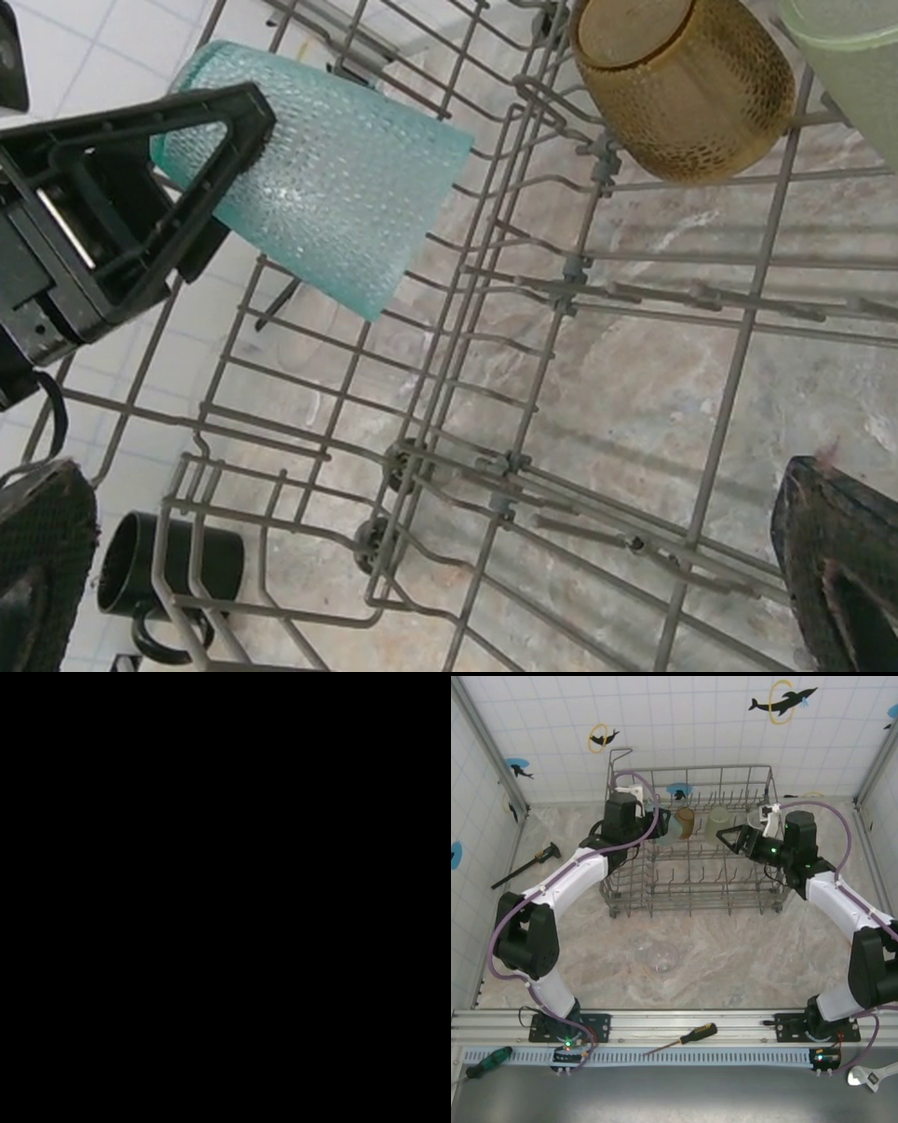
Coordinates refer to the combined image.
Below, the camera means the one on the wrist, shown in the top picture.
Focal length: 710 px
How far left or right of the fingertips is the amber cup at 680,60?
8.8 cm to the right.

Gripper aimed at the blue cup at 323,193, within 1.8 cm?
Nope.

For a straight-on approach to the green cup at 897,8, what lateral and vertical repositioning does the gripper need first?
10.8 cm to the right / 5.1 cm up.

If we only count the gripper's forward direction, how far is the green cup at 897,8 from the fingertips?
10.0 cm.

